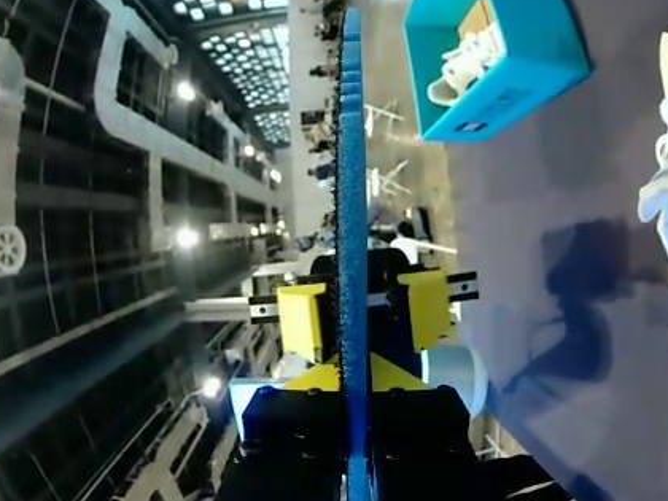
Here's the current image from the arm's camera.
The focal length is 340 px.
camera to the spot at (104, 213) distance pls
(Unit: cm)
501.4 cm.
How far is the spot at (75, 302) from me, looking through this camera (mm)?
4288 mm.
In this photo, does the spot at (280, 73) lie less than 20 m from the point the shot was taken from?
Yes.
